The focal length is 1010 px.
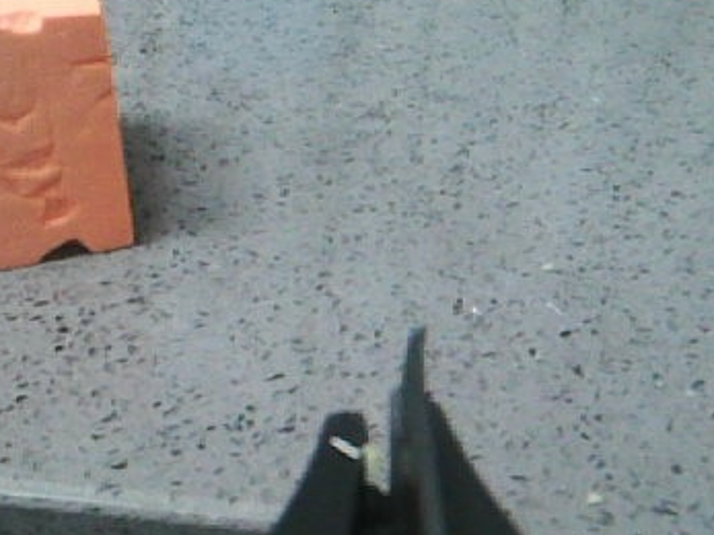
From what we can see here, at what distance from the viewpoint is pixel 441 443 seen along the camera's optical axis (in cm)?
10.4

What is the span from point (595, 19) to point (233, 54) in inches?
5.01

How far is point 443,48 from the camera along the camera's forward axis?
0.329 meters

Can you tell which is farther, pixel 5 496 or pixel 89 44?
pixel 89 44

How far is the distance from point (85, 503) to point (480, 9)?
237 mm

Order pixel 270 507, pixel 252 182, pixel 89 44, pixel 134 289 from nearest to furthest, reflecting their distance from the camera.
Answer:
pixel 270 507 < pixel 89 44 < pixel 134 289 < pixel 252 182

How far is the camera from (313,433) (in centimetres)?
19.3

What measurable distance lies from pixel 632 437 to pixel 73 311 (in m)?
0.119

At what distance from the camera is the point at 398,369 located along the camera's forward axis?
8.16 inches

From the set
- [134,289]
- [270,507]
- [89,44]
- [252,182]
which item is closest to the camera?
[270,507]

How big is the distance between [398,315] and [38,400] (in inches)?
2.97

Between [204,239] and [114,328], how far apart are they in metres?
0.035

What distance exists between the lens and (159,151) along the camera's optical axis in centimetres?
27.4

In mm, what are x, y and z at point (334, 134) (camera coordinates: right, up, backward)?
(-6, 37, -282)

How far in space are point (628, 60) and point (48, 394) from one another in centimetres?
21.2

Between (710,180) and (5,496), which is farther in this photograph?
(710,180)

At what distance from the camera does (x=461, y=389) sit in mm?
203

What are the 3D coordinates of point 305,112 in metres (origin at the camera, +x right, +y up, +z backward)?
(-0.015, 0.045, -0.293)

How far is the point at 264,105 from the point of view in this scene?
29.5cm

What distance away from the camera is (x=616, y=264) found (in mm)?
237

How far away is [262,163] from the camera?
27.0 centimetres

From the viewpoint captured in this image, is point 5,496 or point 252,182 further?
point 252,182

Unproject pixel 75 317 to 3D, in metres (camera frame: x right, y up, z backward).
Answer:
(-0.060, -0.011, -0.219)
